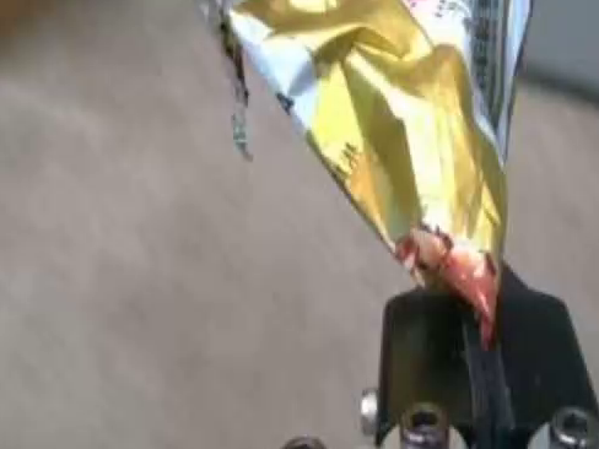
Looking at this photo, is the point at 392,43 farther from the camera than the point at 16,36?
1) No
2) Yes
1
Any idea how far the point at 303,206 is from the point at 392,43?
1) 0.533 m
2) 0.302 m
1
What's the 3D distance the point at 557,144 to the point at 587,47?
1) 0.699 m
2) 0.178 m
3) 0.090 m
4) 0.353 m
3
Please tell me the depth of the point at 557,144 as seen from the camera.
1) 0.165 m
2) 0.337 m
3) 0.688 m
3
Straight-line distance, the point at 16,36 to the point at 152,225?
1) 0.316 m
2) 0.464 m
1
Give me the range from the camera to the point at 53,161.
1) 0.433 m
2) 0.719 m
2
